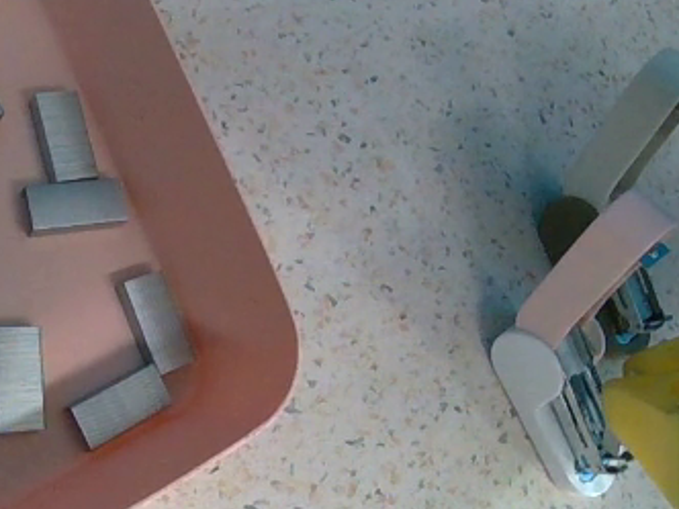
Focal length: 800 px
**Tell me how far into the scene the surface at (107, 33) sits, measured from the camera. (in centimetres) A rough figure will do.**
20

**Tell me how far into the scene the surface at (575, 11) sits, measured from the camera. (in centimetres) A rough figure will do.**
36

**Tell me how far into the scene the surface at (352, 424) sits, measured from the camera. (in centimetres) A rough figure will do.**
24

